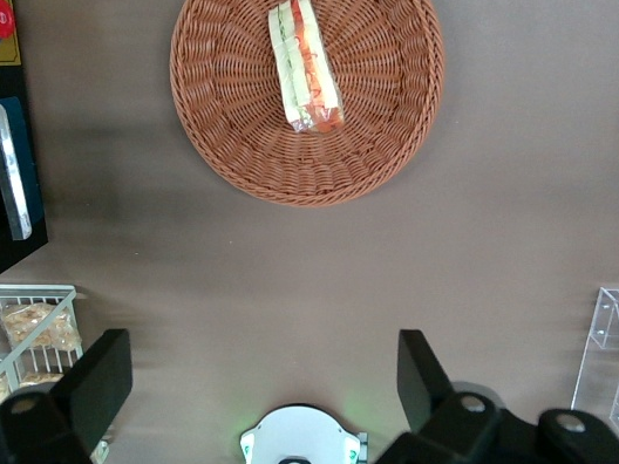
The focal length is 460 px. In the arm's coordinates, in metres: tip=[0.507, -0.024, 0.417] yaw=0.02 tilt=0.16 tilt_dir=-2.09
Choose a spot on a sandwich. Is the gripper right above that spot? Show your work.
Sandwich: pixel (304, 63)
Where the gripper would land: (316, 135)
Error right in the image ~ -0.008 m
Error up in the image ~ 0.086 m
Image right, in the arm's axes = (cos(yaw), sin(yaw)) = (cos(0.02), sin(0.02)) = (1.000, 0.020)
Image up, in the arm's axes = (-sin(yaw), cos(yaw)) = (-0.020, 1.000)
Move = error right * image right + error up * image up = -0.008 * (1.000, 0.020) + 0.086 * (-0.020, 1.000) = (-0.010, 0.086) m
Goal = tip + move = (0.507, -0.024) + (-0.010, 0.086) = (0.497, 0.062) m
Distance to move = sqrt((-0.010)**2 + 0.086**2) = 0.087 m
Lined up (within 0.02 m)? 0.087 >= 0.02, so no
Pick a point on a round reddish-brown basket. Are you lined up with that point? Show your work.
Round reddish-brown basket: pixel (216, 115)
Where the gripper would land: (316, 135)
Error right in the image ~ -0.120 m
Error up in the image ~ 0.025 m
Image right, in the arm's axes = (cos(yaw), sin(yaw)) = (cos(0.02), sin(0.02)) = (1.000, 0.020)
Image up, in the arm's axes = (-sin(yaw), cos(yaw)) = (-0.020, 1.000)
Move = error right * image right + error up * image up = -0.120 * (1.000, 0.020) + 0.025 * (-0.020, 1.000) = (-0.120, 0.023) m
Goal = tip + move = (0.507, -0.024) + (-0.120, 0.023) = (0.387, -0.001) m
Distance to move = sqrt((-0.120)**2 + 0.023**2) = 0.122 m
Lined up (within 0.02 m)? 0.122 >= 0.02, so no
